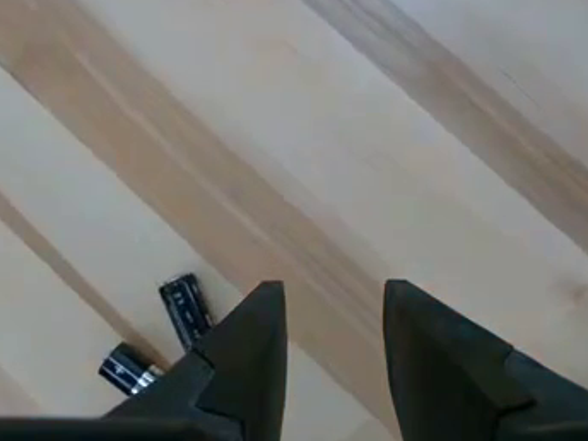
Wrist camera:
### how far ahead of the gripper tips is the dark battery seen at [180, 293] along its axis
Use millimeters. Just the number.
79

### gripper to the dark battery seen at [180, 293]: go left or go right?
left

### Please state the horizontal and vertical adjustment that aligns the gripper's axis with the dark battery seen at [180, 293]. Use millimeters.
45 to the left, then 39 down

